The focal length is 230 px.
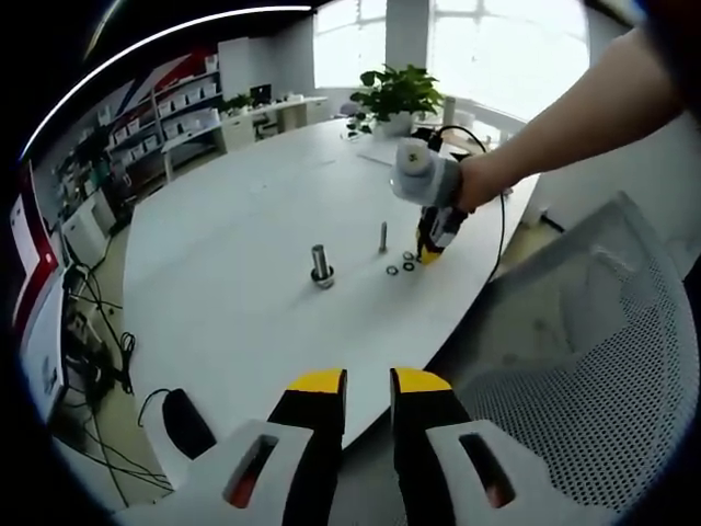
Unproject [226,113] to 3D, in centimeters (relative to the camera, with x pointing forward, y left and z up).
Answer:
(239.1, 202.8, 223.8)

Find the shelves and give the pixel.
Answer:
[175,104]

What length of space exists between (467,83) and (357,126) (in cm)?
221.3

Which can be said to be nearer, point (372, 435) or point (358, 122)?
point (372, 435)

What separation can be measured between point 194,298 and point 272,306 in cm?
16.3

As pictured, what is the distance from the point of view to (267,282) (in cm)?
35.6

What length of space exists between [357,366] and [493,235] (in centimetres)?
38.8

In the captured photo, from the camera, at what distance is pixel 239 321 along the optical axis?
0.994 ft

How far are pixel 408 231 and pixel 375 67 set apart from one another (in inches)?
140.72

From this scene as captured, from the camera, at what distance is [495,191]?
0.781ft

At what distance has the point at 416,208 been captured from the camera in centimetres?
50.2

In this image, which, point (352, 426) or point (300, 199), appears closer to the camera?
point (352, 426)

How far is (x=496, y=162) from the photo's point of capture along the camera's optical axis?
21.9 centimetres

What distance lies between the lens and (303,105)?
9.026 feet

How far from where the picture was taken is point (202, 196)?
0.595 meters

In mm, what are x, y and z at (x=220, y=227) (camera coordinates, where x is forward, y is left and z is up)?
(469, 341, 92)

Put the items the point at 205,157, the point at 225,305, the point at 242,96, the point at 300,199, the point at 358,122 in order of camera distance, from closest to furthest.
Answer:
1. the point at 225,305
2. the point at 300,199
3. the point at 358,122
4. the point at 242,96
5. the point at 205,157

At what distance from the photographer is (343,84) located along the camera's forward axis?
3.038 m
